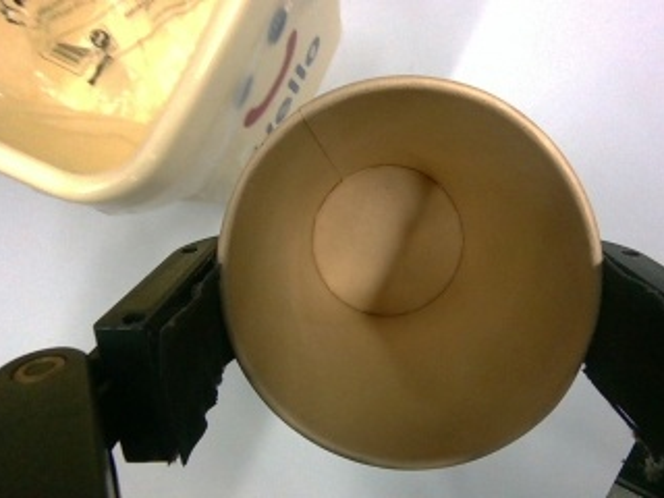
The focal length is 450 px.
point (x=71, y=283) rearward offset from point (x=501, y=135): 21.1 cm
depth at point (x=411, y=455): 8.8 cm
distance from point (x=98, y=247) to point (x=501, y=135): 27.6 cm
